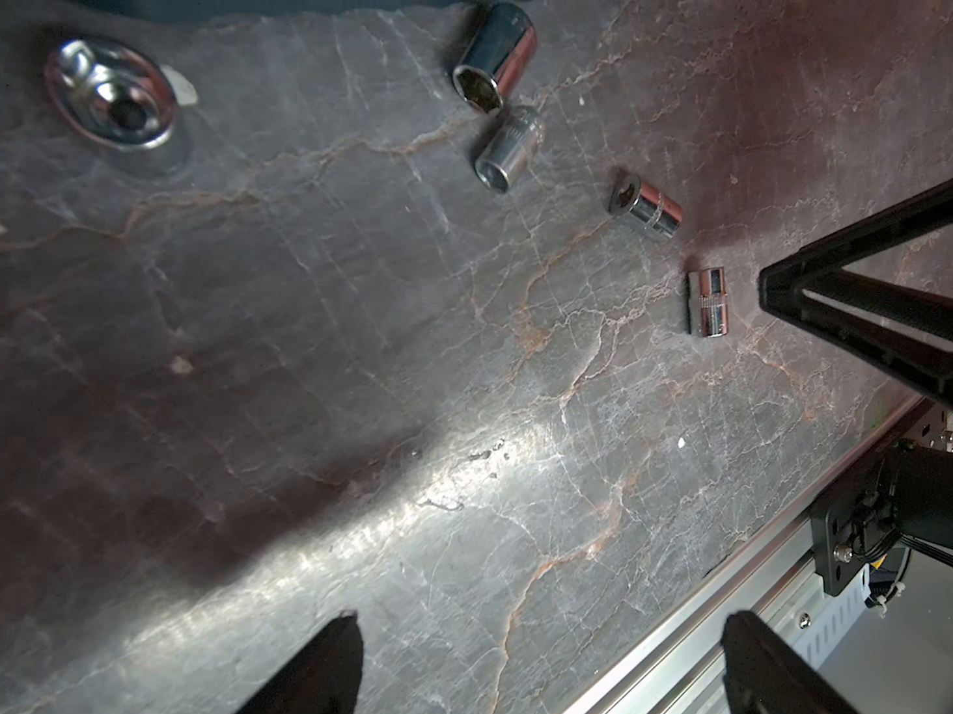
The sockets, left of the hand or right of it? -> Right.
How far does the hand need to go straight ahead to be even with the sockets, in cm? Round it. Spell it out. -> Fourteen centimetres.
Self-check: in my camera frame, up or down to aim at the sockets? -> Up.
